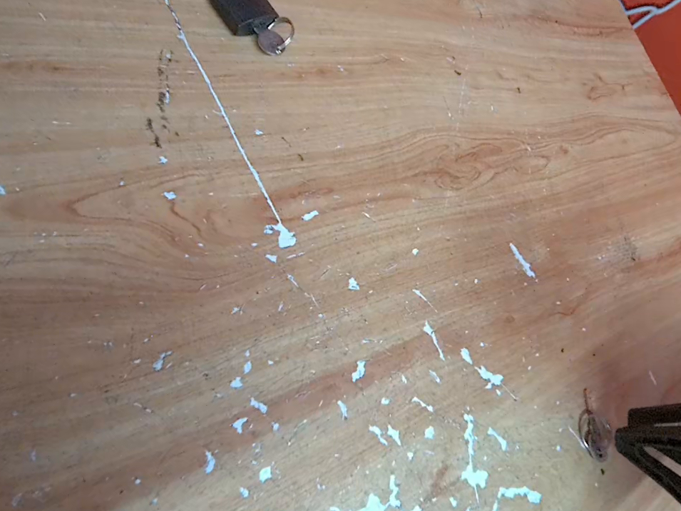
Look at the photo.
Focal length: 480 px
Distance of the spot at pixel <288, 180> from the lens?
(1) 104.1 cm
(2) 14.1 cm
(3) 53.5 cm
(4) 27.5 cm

4

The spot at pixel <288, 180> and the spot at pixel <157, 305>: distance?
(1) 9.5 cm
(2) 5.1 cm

1

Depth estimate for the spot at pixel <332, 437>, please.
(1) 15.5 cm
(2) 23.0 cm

2

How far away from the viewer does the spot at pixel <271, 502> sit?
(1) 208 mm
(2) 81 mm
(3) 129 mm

1

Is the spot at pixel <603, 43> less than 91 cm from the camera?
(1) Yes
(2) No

1

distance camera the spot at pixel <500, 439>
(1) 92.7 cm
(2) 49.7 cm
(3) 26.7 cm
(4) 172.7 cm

3

